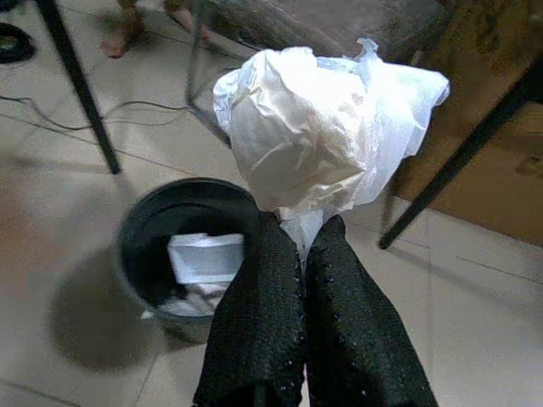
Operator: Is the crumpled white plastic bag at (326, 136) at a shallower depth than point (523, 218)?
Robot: Yes
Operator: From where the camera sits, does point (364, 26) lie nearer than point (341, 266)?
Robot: No
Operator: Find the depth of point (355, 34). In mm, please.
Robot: I'd estimate 578 mm.
